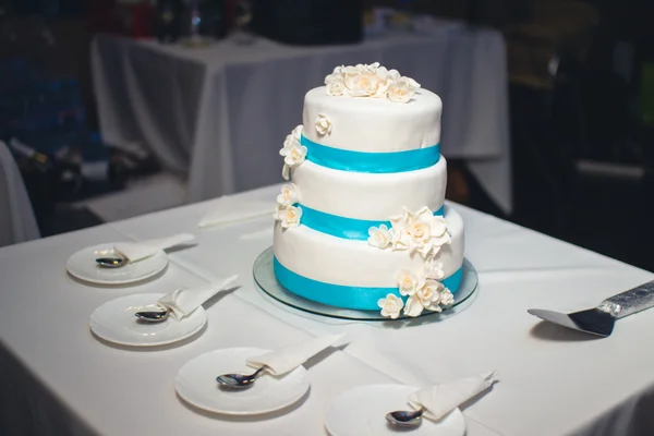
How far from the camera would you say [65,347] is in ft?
3.49

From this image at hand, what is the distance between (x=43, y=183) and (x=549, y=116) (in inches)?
109

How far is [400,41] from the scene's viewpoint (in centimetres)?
324

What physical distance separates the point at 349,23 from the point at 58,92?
1170mm

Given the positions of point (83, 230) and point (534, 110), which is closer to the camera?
point (83, 230)

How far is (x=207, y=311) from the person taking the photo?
1.19 m

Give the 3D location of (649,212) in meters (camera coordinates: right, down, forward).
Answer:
(1.59, -0.03, 3.84)

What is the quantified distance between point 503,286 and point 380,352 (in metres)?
0.32

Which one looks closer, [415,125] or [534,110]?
[415,125]

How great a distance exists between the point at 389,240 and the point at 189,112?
5.94 ft

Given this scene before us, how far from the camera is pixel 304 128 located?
1.25 metres

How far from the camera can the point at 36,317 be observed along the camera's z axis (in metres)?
1.14

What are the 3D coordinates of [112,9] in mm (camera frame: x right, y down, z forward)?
(-897, -874, 3252)

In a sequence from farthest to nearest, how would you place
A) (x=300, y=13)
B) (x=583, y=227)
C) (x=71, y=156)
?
(x=583, y=227) > (x=300, y=13) > (x=71, y=156)

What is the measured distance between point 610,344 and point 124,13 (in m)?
2.62

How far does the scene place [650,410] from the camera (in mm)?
1044

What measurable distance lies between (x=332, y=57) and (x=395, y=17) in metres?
0.75

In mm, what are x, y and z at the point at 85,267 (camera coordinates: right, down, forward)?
(-399, 82, 1283)

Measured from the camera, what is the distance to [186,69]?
9.05 feet

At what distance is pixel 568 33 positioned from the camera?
4484mm

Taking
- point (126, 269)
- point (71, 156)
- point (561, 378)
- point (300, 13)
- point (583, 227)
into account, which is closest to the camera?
point (561, 378)

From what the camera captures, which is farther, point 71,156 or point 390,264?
point 71,156

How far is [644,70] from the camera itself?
4.04m
